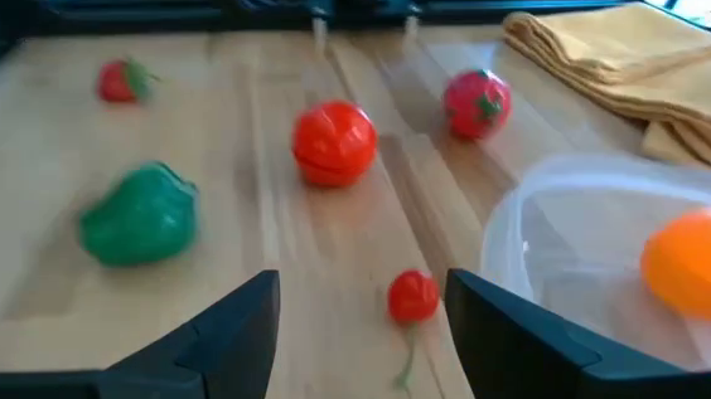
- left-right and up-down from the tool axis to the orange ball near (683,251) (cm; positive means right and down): (17, 3)
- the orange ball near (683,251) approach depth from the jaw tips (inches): 4
